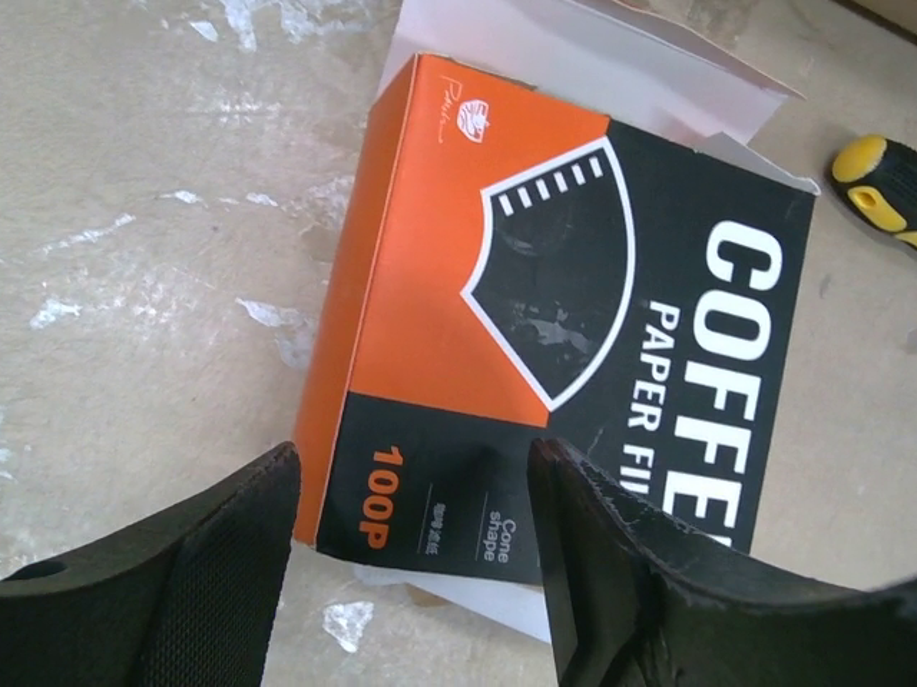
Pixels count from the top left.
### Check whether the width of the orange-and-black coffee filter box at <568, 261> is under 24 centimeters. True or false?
true

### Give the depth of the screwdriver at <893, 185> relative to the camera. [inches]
9.3 inches

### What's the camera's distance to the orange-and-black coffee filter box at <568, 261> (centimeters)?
16.8 centimeters

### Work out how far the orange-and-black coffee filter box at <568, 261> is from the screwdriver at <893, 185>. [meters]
0.161 meters

